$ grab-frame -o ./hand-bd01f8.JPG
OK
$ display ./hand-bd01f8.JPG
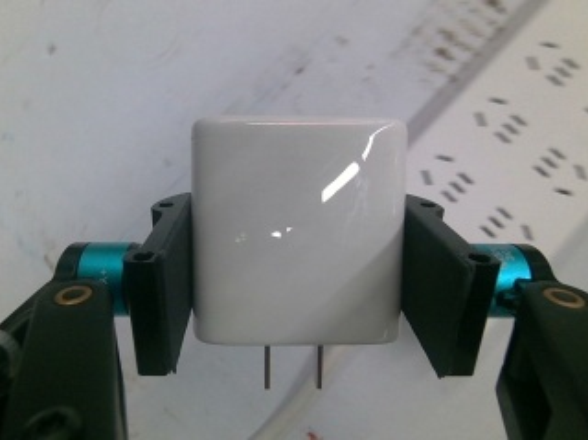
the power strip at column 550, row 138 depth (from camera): 8 inches
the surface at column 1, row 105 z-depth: 9 inches
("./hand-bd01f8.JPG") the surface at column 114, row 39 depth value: 9 inches
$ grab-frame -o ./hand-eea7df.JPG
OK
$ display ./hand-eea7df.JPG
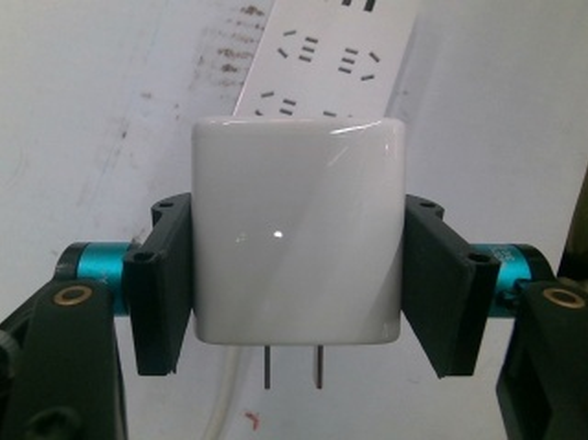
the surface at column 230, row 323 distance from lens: 4 inches
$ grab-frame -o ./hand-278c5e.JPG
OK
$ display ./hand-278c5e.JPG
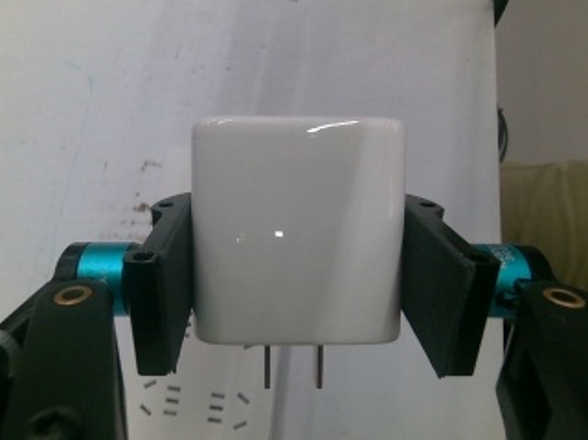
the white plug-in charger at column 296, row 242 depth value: 3 inches
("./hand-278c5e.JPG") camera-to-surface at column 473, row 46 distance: 12 inches
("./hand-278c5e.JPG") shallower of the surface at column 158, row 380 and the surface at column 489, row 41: the surface at column 158, row 380
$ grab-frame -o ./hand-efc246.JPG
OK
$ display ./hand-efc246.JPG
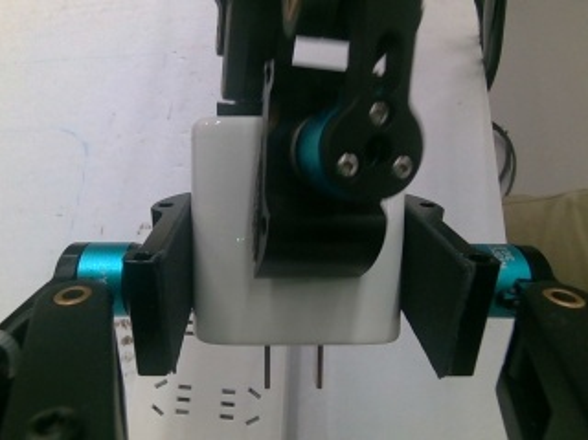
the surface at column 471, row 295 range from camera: 3 inches
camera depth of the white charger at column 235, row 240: 4 inches
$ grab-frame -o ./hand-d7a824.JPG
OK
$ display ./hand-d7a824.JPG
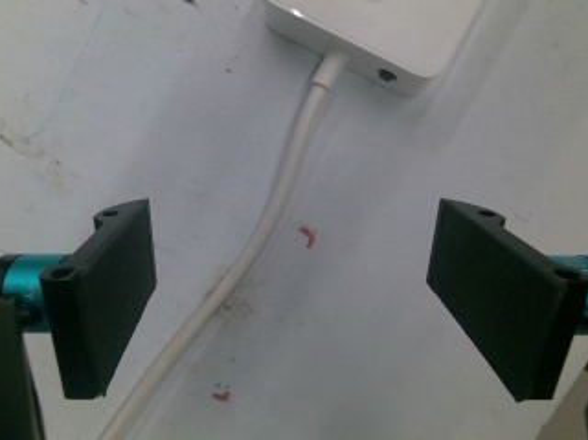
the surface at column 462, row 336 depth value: 8 inches
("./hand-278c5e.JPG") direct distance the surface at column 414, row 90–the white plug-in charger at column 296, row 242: 10 inches
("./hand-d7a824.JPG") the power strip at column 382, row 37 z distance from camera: 7 inches
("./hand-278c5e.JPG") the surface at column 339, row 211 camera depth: 3 inches
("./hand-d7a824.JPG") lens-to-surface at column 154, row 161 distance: 8 inches
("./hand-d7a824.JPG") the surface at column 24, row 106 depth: 8 inches
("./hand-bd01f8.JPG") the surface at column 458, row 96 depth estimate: 8 inches
